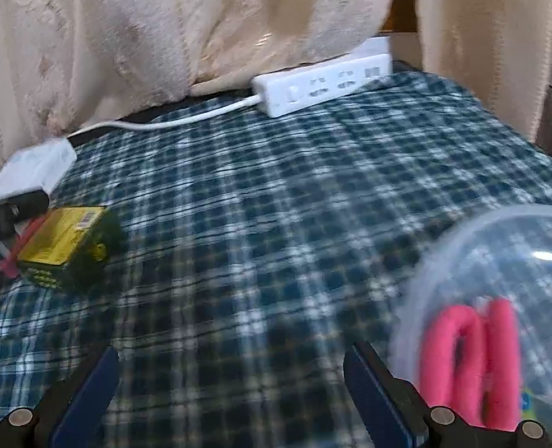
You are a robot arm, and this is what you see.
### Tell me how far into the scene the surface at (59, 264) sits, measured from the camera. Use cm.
19.1 cm

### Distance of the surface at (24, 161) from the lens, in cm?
20.2 cm

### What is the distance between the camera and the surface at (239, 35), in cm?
39.7 cm

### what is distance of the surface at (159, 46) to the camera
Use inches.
13.1 in

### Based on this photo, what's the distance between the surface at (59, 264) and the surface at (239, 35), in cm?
35.3 cm

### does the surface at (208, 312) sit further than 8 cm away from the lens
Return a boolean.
true

